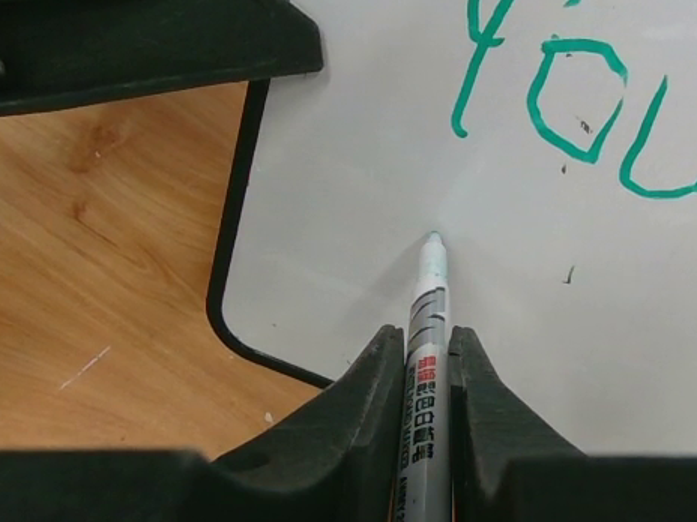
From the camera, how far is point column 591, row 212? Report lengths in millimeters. about 180 mm
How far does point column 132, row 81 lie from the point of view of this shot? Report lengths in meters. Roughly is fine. about 0.16 m
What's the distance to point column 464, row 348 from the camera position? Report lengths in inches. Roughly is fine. about 5 in
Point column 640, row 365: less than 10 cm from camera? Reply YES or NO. NO
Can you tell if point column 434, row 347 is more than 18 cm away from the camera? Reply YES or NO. NO
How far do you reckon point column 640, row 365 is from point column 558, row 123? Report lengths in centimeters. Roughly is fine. about 9 cm
